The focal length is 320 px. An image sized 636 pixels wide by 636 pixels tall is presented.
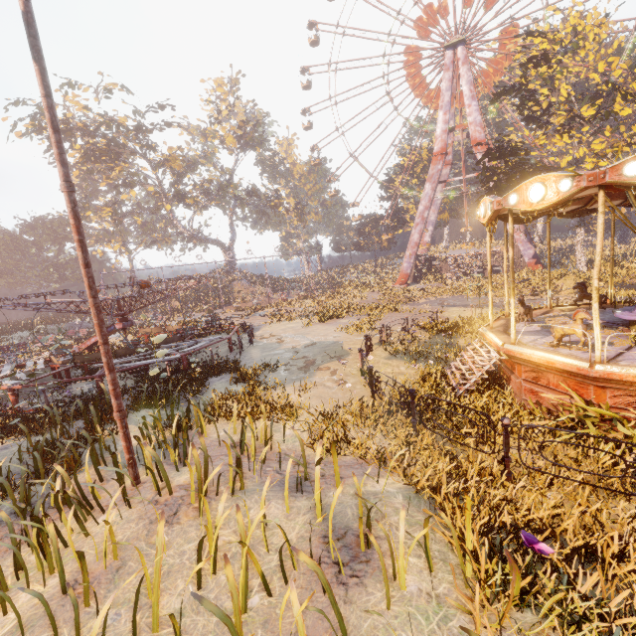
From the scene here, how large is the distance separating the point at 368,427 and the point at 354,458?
1043mm

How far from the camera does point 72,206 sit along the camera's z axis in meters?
5.23

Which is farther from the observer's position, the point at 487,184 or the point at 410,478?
the point at 487,184

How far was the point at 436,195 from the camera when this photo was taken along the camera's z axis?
4125 cm

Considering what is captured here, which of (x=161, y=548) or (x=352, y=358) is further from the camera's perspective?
(x=352, y=358)

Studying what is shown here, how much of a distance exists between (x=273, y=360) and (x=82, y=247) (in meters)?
9.81

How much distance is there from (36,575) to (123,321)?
15159mm

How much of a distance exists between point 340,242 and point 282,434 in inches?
2840

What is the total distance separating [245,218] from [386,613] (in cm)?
6885

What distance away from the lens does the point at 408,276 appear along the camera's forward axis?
4184 centimetres

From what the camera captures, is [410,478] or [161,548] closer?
[161,548]

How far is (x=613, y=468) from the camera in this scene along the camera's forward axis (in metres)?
5.61

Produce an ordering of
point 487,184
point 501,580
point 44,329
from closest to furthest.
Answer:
point 501,580, point 487,184, point 44,329

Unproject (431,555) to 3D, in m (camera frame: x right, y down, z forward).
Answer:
(1.38, 2.88, 3.86)

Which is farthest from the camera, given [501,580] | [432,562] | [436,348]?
[436,348]

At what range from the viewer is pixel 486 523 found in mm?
4676

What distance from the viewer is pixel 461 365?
31.2ft

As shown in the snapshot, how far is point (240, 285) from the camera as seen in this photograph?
156 feet

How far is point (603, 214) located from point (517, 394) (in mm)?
4704

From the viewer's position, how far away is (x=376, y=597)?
10.8ft

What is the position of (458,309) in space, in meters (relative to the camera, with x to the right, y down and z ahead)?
(9.32, -0.56, 21.08)

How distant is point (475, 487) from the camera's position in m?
5.45

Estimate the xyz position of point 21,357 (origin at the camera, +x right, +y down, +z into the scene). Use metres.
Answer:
(-16.27, 2.15, 17.44)
